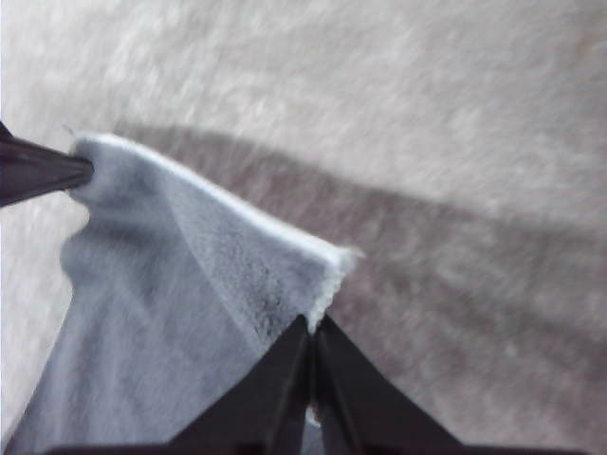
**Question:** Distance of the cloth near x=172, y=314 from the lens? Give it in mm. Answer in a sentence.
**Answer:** The range from the camera to the cloth near x=172, y=314 is 220 mm.

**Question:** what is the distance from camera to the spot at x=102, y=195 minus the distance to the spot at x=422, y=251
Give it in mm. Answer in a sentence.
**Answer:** Measured from the camera, the spot at x=102, y=195 sits behind the spot at x=422, y=251 by 117 mm.

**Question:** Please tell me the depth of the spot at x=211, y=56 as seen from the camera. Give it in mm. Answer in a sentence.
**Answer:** From the viewpoint of this photo, the spot at x=211, y=56 is 257 mm away.

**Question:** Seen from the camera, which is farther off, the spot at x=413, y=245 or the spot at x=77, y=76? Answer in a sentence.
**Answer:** Of the spot at x=413, y=245 and the spot at x=77, y=76, the one with the larger depth is the spot at x=77, y=76.

